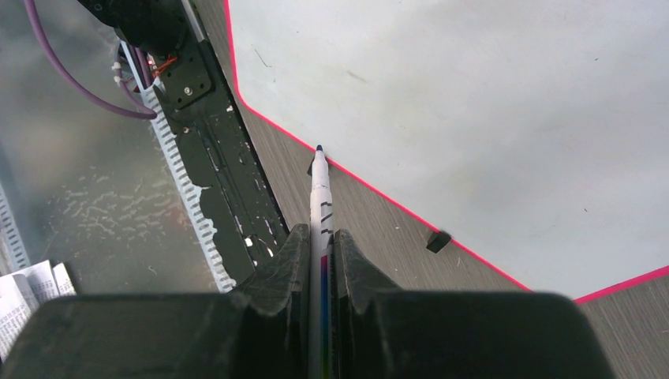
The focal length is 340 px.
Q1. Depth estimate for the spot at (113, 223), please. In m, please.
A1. 0.519 m.

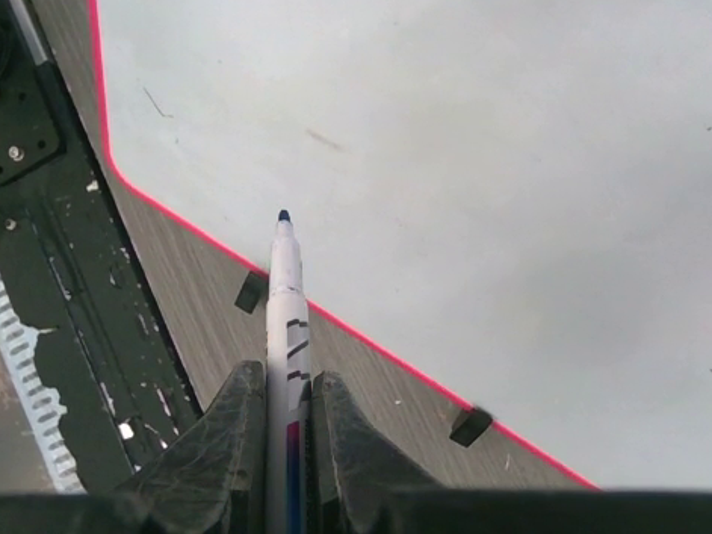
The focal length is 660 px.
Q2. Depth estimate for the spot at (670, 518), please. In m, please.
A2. 0.034 m.

